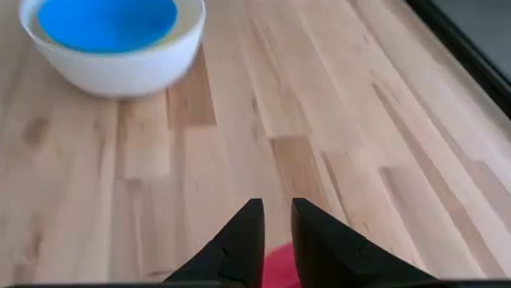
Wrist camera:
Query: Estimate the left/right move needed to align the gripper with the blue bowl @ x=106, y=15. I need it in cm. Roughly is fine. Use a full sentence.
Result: The horizontal offset in the image from the tool tip to the blue bowl @ x=106, y=15 is 16cm to the left.
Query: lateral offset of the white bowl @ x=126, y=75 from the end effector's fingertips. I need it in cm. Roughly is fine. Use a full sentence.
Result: The left/right gap between the gripper fingers and the white bowl @ x=126, y=75 measures 11cm to the left.
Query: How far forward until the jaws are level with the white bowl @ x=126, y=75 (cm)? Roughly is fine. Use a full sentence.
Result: The white bowl @ x=126, y=75 lies ahead of the gripper tips, along the gripper axis, by 18cm.
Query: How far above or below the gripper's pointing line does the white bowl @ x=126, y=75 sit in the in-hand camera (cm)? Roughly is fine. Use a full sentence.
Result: In the wrist view, the vertical jog that puts the tool tip in line with the white bowl @ x=126, y=75 is 2cm up.
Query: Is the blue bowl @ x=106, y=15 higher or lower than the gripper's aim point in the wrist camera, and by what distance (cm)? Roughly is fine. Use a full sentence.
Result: The up/down offset of the blue bowl @ x=106, y=15 from the tool axis, in the end effector's frame, is 7cm up.
